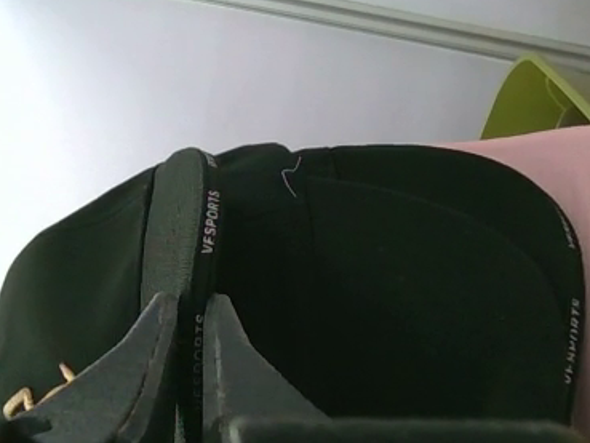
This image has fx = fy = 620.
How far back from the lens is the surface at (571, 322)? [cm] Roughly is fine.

I'd say 18cm.

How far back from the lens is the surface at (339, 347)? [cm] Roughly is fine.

I'd say 18cm.

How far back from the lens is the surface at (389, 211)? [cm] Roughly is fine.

I'd say 20cm.

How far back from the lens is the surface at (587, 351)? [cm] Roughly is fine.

I'd say 18cm.

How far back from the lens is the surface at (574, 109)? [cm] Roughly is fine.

I'd say 68cm.

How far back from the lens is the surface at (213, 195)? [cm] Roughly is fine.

I'd say 16cm.

